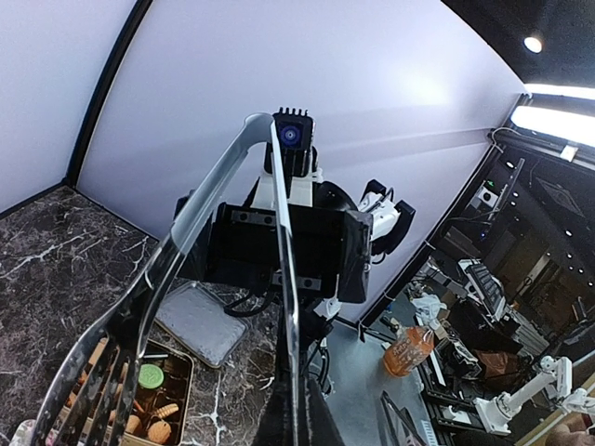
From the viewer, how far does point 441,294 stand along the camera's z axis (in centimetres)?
372.6

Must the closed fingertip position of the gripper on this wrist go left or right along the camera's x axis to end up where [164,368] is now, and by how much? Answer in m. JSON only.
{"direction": "left", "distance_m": 0.205}

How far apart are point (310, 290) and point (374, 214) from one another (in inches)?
10.50

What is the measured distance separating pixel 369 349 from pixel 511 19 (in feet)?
9.244

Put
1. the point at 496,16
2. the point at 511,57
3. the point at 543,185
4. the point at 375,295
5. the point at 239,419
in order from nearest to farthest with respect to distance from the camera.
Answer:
the point at 239,419 → the point at 375,295 → the point at 496,16 → the point at 511,57 → the point at 543,185

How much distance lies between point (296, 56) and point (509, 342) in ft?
12.706

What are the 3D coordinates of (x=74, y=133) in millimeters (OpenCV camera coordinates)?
(-593, -251, 717)

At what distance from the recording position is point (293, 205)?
0.782 feet

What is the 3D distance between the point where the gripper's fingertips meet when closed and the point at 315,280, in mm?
149

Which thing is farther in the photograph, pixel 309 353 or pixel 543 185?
pixel 543 185

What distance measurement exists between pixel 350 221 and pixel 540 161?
66.9cm

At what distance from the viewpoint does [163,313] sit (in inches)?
23.85

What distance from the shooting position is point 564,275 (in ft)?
11.496

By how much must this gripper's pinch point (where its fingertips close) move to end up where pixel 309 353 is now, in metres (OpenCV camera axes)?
(0.045, 0.264, 0.652)

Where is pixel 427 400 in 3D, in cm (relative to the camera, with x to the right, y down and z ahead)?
(41.4, 52.9, 80.2)

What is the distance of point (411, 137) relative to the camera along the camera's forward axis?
2.504ft

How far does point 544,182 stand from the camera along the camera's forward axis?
3.714 meters

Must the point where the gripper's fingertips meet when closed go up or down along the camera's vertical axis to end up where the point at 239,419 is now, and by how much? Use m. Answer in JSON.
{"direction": "down", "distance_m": 0.293}

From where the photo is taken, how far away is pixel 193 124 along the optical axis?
76.7 centimetres

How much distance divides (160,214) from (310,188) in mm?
711

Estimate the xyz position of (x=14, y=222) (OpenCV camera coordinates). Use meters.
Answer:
(-0.611, -0.005, 0.523)

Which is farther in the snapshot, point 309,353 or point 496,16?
point 496,16

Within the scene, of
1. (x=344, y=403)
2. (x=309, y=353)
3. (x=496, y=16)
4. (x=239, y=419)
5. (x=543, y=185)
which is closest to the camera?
(x=239, y=419)

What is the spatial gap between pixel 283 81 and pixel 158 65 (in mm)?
331

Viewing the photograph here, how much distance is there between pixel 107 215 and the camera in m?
0.759

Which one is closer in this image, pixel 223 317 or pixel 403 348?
pixel 223 317

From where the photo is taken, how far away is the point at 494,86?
69.6 cm
